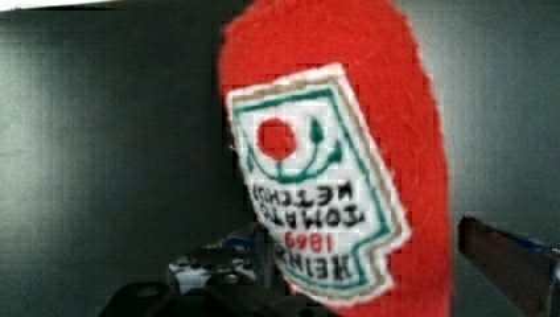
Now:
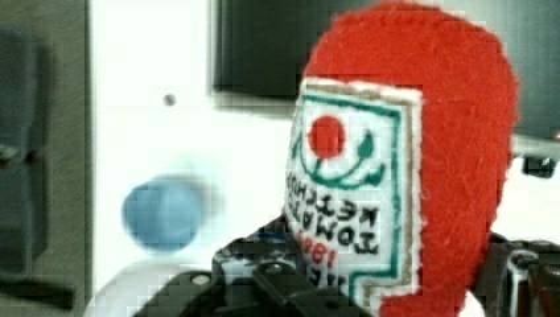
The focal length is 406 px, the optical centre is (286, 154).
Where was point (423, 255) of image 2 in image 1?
moved
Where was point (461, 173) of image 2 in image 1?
moved
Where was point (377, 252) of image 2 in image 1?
moved
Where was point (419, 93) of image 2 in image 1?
moved
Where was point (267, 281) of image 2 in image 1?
on the gripper
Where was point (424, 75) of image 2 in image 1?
moved
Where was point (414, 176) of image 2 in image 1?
moved
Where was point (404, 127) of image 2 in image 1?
moved
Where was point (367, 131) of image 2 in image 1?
moved
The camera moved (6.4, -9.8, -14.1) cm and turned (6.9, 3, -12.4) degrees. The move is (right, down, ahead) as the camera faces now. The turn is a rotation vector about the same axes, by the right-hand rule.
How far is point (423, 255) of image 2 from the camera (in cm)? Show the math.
Match in image 1: it moved, so can't triangulate
Estimated depth ~ 11.8 cm
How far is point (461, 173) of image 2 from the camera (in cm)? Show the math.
Match in image 1: it moved, so can't triangulate
Estimated depth ~ 11.4 cm
